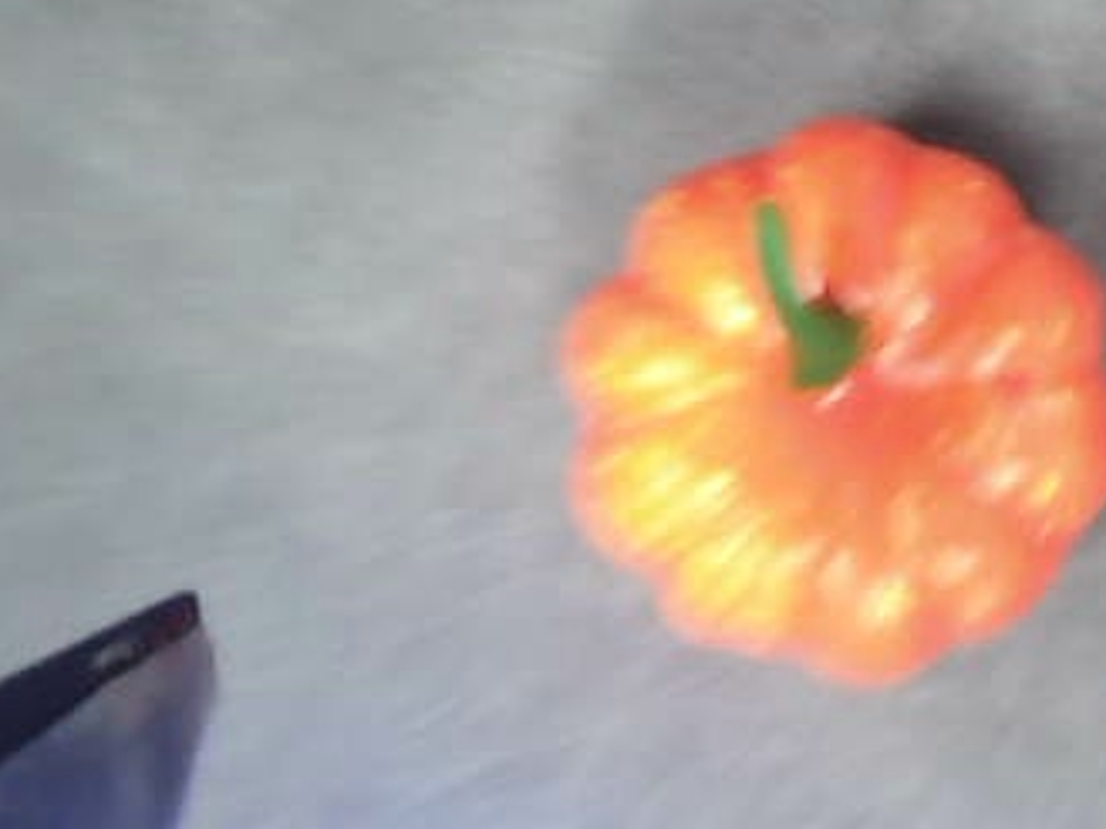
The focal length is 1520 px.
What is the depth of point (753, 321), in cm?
21.8
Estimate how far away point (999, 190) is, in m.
0.220
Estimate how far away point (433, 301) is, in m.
0.273
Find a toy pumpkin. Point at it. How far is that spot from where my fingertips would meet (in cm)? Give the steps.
Where the fingertips would meet: pixel (746, 635), depth ≈ 13.4 cm
Toy pumpkin: pixel (841, 399), depth ≈ 21.7 cm
Ahead = object depth − fingertip depth = 21.7 − 13.4 = 8.3 cm
Right of the fingertips ≈ 1.3 cm
Down from the fingertips ≈ -1.8 cm
Distance = √(ahead² + right² + down²) = √(8.3² + 1.3² + (-1.8)²) = 8.6 cm
